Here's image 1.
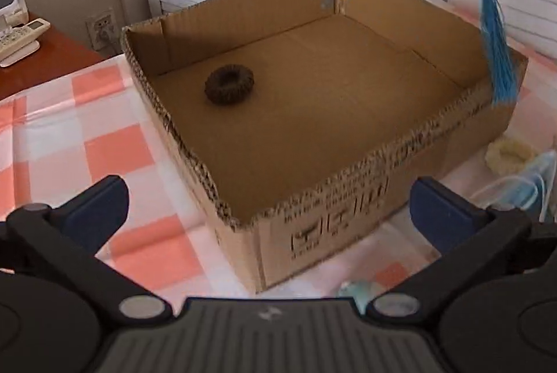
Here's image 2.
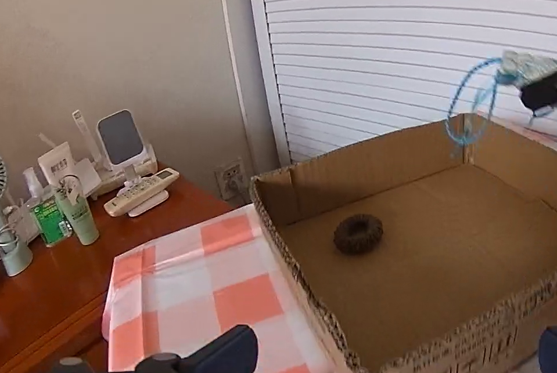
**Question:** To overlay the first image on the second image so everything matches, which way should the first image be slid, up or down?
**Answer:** down

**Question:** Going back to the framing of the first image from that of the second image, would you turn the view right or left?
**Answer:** right

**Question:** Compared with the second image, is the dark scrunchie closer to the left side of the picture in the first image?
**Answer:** yes

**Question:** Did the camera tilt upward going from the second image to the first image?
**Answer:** no

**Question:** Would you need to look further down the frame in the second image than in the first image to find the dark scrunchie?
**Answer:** yes

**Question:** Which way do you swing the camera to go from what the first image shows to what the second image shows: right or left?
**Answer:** left

